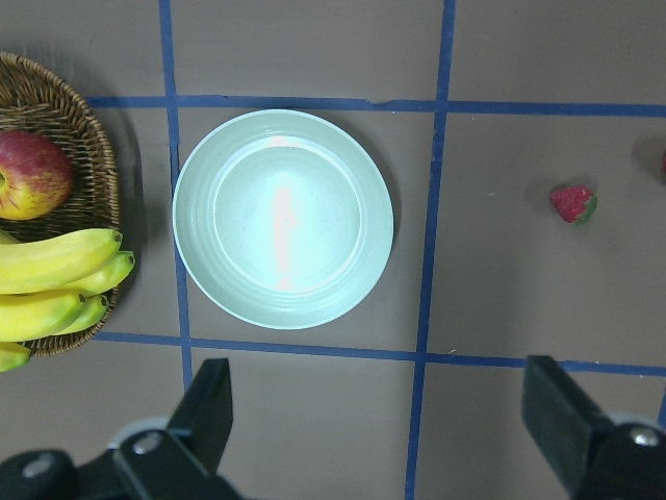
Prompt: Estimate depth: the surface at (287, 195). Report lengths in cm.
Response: I'd say 44.1 cm.

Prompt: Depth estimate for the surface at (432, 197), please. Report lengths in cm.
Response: 43.6 cm.

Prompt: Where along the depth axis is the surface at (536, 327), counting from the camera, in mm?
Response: 459 mm from the camera.

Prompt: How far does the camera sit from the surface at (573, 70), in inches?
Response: Roughly 15.7 in from the viewpoint.

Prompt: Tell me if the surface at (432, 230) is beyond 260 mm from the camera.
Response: Yes.

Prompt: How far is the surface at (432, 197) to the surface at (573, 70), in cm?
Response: roughly 15.4 cm

